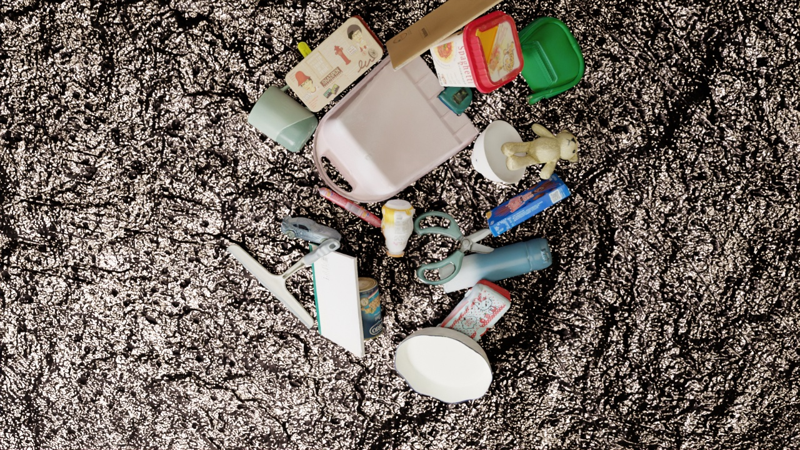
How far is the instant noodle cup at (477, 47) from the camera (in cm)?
97.4
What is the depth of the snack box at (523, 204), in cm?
108.0
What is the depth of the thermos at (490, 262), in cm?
113.1
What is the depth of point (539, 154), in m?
1.00
